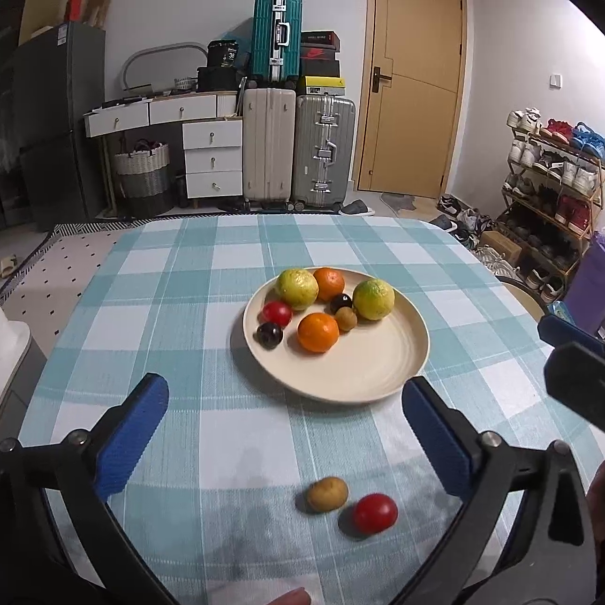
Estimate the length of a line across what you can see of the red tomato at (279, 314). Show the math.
Actual span: about 3.2 cm
Endpoints: (263, 309), (291, 318)
Apparent span = sqrt((291 - 263)^2 + (318 - 309)^2) = 29 px
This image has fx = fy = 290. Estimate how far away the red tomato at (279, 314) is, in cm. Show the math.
Depth = focal length * actual span / apparent span = 290 * 3.2 / 29 = 32.0 cm
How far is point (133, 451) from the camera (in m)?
0.076
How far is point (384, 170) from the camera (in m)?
2.178
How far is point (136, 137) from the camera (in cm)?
164.8
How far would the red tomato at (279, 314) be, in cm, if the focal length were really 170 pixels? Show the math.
Depth = focal length * actual span / apparent span = 170 * 3.2 / 29 = 18.8 cm
